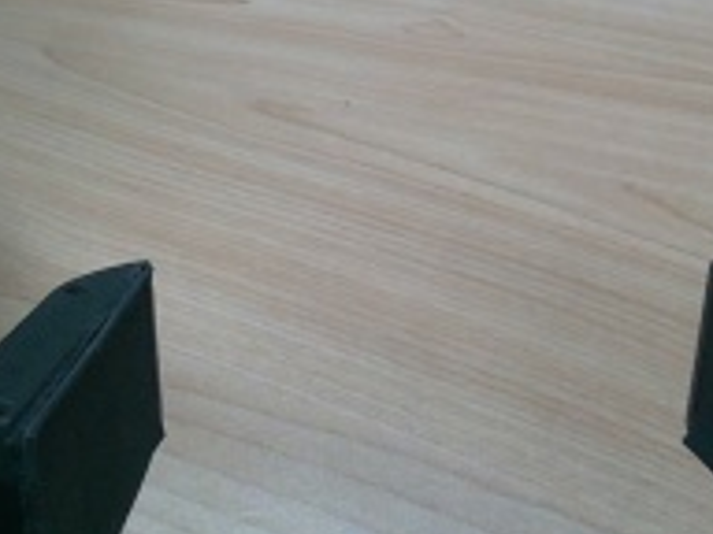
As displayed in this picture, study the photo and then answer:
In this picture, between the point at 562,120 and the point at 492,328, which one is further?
the point at 562,120

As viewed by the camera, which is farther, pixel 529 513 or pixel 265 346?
pixel 265 346

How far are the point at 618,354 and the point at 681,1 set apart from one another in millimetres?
156

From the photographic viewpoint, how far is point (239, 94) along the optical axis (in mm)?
270

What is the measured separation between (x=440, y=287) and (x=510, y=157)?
53 millimetres

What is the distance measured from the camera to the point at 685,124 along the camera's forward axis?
0.241 metres

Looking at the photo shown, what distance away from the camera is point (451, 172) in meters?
0.236

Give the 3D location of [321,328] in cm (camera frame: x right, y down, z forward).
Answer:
(-0.9, 1.5, 20.3)

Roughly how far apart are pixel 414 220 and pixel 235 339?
0.060 m

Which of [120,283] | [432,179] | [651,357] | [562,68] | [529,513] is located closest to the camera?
[120,283]

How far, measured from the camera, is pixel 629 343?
0.633 feet

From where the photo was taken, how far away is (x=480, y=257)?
0.702 feet

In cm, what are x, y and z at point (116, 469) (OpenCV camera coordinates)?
(-2.5, 2.1, 8.4)

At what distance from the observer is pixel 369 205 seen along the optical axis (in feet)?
0.753

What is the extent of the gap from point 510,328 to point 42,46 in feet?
0.685

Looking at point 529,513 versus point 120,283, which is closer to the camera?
point 120,283

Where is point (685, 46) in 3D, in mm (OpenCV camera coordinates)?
(109, -73, 266)

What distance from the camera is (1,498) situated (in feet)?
0.216

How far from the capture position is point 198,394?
194 millimetres

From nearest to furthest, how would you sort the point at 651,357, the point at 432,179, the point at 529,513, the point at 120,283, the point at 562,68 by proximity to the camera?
the point at 120,283 < the point at 529,513 < the point at 651,357 < the point at 432,179 < the point at 562,68

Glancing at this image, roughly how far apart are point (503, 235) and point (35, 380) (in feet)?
0.535

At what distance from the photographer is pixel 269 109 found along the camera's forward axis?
0.860 ft

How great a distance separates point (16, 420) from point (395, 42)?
237 millimetres
